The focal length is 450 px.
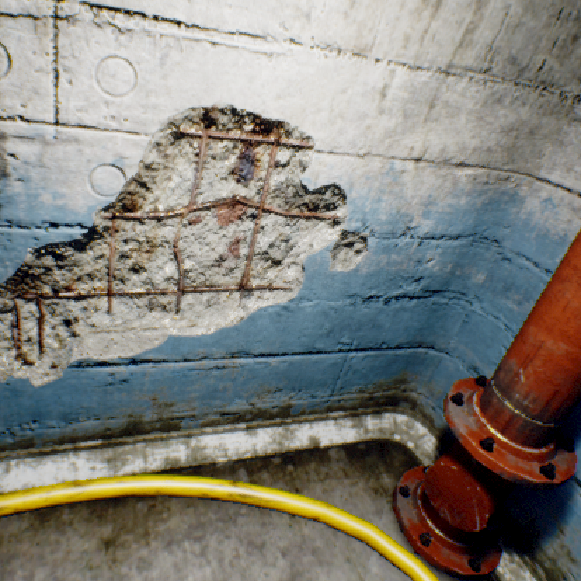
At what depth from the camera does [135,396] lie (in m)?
1.97

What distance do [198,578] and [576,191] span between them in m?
2.15

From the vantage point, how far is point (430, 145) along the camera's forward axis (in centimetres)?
172

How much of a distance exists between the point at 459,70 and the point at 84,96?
50.1 inches

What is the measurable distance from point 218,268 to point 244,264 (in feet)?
0.35

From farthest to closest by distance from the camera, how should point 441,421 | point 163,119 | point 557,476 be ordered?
point 441,421, point 557,476, point 163,119

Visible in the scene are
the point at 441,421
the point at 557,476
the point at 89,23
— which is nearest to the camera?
the point at 89,23

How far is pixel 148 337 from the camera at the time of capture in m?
1.80

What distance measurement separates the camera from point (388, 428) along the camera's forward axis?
2.70m

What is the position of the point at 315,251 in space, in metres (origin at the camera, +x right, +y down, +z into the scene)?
(0.09, -0.17, 1.84)

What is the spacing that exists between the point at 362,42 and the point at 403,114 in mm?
319

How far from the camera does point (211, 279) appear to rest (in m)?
1.74

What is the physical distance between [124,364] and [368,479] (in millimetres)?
1413

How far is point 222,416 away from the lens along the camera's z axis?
2256 millimetres

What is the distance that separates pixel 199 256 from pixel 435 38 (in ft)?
3.65

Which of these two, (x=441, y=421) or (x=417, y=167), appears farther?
(x=441, y=421)

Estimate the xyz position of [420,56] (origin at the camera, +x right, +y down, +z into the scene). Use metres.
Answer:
(0.44, -0.80, 1.48)

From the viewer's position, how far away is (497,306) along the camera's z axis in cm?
223

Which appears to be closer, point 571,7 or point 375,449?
point 571,7

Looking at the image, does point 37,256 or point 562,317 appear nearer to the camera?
point 37,256

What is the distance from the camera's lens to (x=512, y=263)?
2133 mm

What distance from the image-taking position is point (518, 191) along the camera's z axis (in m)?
1.99

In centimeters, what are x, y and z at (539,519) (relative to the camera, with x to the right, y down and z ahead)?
(104, 94, 214)
